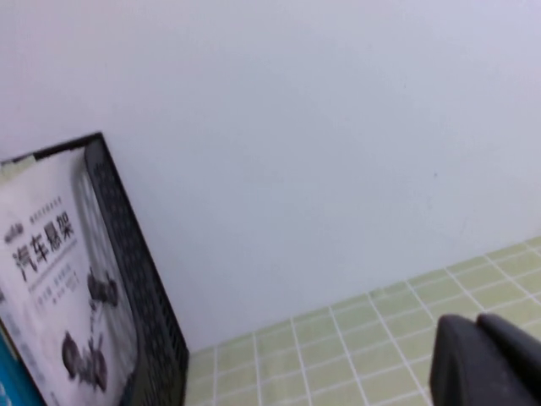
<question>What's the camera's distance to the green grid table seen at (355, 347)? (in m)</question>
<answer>0.521</answer>
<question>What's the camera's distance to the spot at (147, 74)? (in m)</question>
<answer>0.510</answer>
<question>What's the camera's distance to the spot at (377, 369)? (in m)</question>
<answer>0.480</answer>
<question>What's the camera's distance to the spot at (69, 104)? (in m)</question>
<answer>0.515</answer>
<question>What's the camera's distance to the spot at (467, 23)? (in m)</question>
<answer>0.514</answer>
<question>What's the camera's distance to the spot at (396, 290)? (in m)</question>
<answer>0.589</answer>
